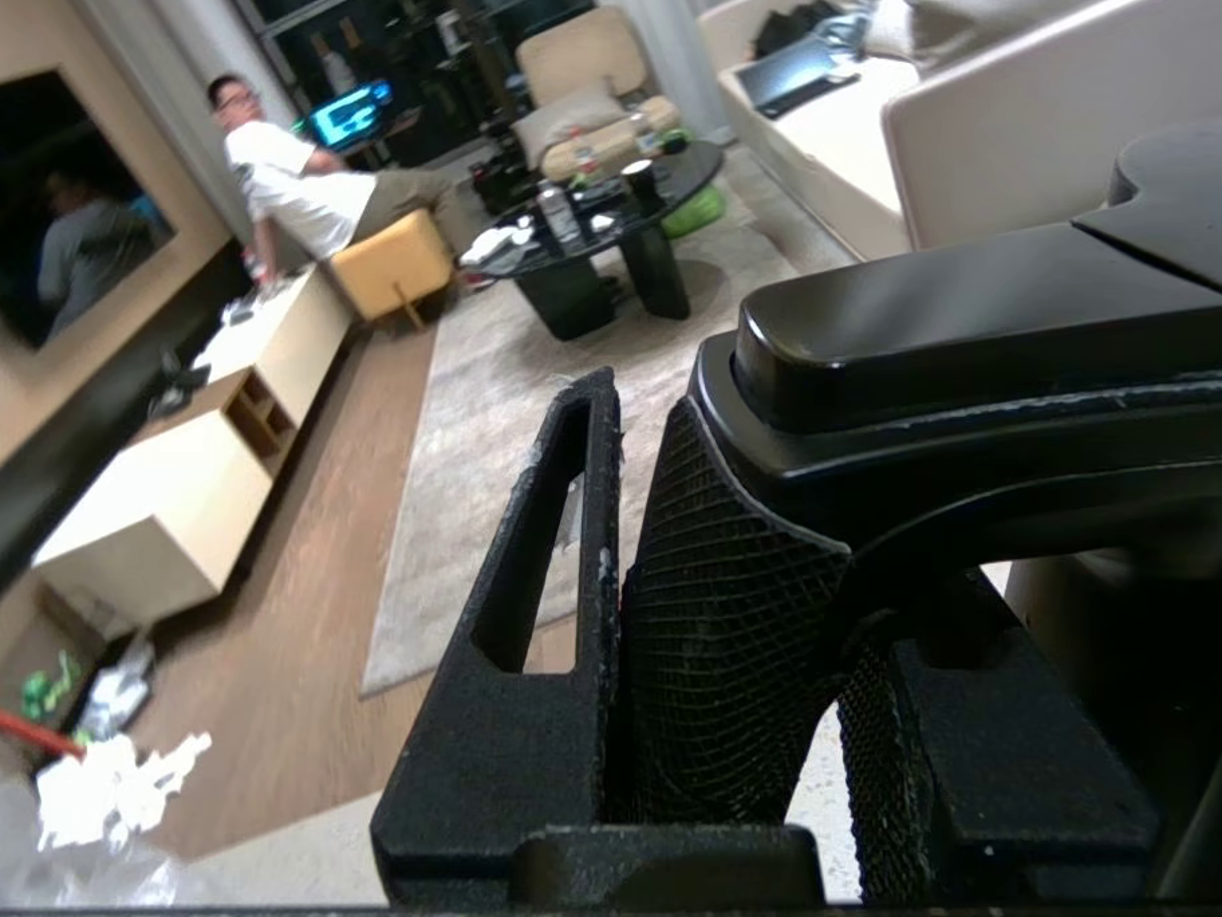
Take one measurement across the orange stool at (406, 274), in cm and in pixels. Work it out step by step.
Real span ≈ 46.2 cm
Edges: (352, 305), (452, 249)
Apparent span = √((452 - 352)² + (305 - 249)²) = 115 px
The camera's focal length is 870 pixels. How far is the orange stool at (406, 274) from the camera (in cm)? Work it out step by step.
Depth = focal length × real span / apparent span = 870 × 46.2 / 115 = 349.5 cm
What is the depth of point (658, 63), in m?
3.901
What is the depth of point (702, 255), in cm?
316.3
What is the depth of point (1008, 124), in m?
1.690
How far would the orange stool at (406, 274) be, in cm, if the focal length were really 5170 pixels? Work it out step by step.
Depth = focal length × real span / apparent span = 5170 × 46.2 / 115 = 2077.0 cm
